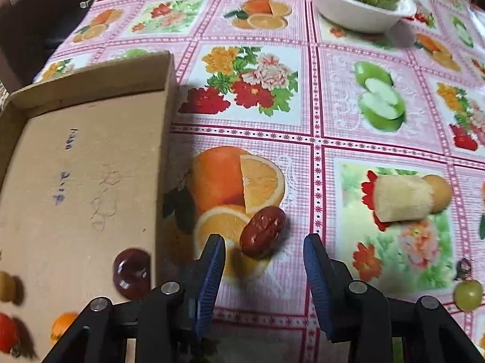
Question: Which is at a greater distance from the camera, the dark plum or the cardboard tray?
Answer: The cardboard tray.

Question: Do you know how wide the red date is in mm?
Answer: About 20 mm.

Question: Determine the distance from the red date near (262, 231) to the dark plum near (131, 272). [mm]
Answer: About 71 mm.

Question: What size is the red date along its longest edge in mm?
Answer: About 31 mm.

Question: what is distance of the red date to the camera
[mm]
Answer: About 127 mm.

